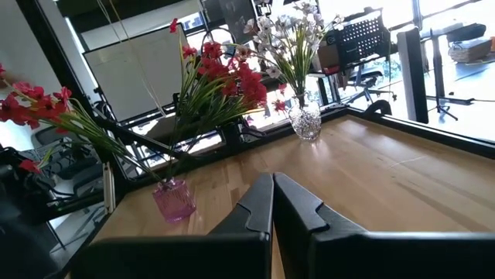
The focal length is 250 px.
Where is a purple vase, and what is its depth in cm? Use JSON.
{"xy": [174, 199], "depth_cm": 50.9}
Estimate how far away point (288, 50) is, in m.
0.598
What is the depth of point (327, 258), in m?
0.050
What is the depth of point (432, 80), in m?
2.891
